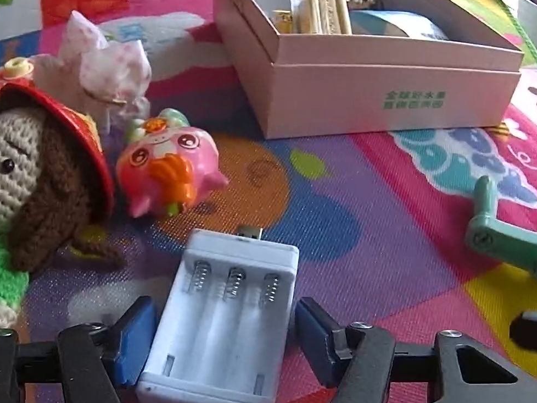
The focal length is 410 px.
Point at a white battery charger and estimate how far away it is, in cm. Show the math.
Pixel: (229, 313)
Edge pixels: (161, 315), (286, 339)
Span in pixels = sqrt((286 - 161)**2 + (339 - 315)**2) = 127 px
Real span ~ 4.4 cm
Distance from the camera = focal length * real span / span in pixels = 410 * 4.4 / 127 = 14.2 cm
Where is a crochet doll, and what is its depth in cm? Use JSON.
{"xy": [3, 203], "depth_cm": 14.3}
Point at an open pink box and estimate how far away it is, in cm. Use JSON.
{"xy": [365, 93], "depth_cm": 22.7}
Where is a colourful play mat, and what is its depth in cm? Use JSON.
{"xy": [387, 197], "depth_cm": 21.5}
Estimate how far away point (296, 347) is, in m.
0.147
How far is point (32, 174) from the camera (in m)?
0.145
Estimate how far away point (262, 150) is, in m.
0.237
